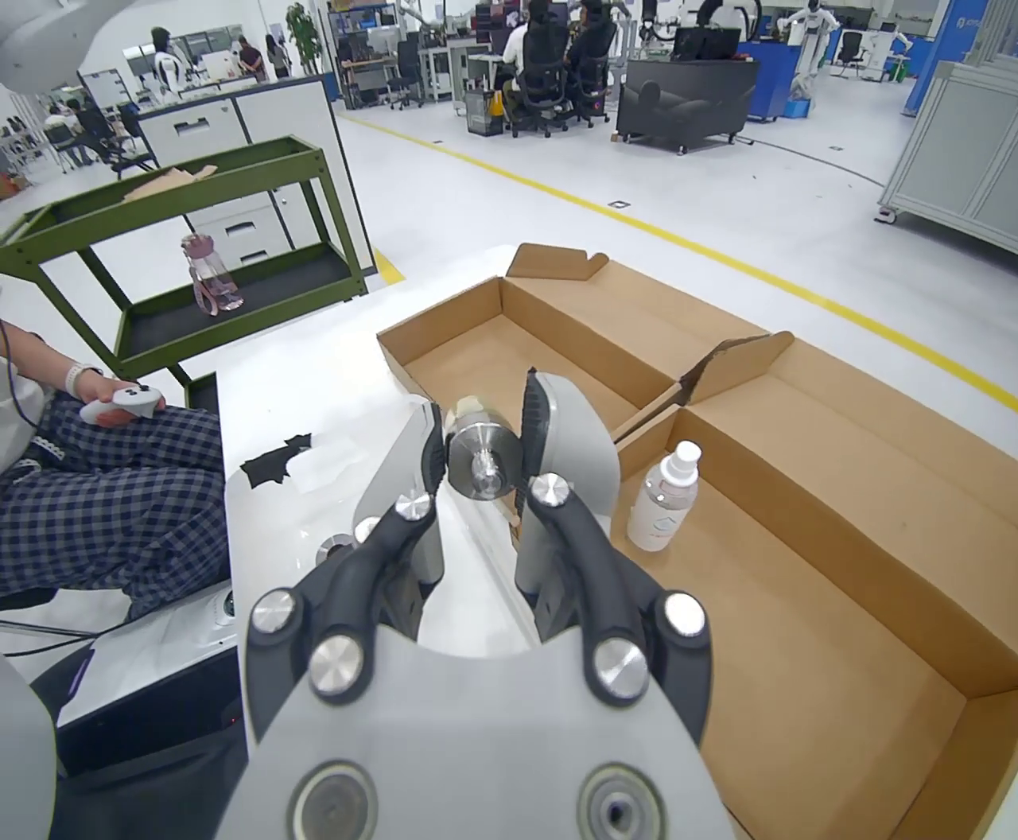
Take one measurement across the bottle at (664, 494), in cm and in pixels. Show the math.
Real size ≈ 4.1 cm
Edges: (642, 483), (691, 508)
Size in pixels = sqrt((691 - 642)^2 + (508 - 483)^2) = 55 px
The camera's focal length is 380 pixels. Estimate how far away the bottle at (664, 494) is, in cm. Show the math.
Depth = focal length * real size / size in pixels = 380 * 4.1 / 55 = 28.3 cm
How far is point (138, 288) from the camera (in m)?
2.201
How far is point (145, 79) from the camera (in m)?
4.157
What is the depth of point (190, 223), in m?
1.641
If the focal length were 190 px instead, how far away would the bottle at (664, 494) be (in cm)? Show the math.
Depth = focal length * real size / size in pixels = 190 * 4.1 / 55 = 14.2 cm
